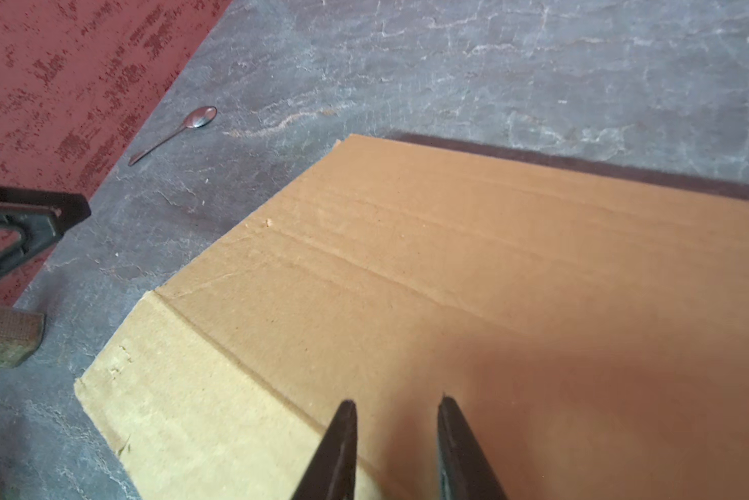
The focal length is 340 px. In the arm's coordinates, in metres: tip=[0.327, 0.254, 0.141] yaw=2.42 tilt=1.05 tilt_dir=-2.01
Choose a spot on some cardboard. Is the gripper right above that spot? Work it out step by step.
Cardboard: pixel (650, 335)
Where the gripper would land: (407, 420)
Offset right in the picture: about 0.075 m
Offset up in the picture: about 0.022 m
Picture right, in the arm's axes = (cos(yaw), sin(yaw)) = (cos(2.42), sin(2.42)) = (-0.751, 0.661)
Picture up, in the arm's axes = (-sin(yaw), cos(yaw)) = (-0.661, -0.751)
Move = offset right * picture right + offset up * picture up = 0.075 * (-0.751, 0.661) + 0.022 * (-0.661, -0.751) = (-0.071, 0.033) m
Target = tip + move = (0.327, 0.254) + (-0.071, 0.033) = (0.256, 0.287) m
Distance to move = sqrt((-0.071)^2 + 0.033^2) = 0.078 m
Lined up (within 0.02 m)? 0.078 >= 0.02, so no
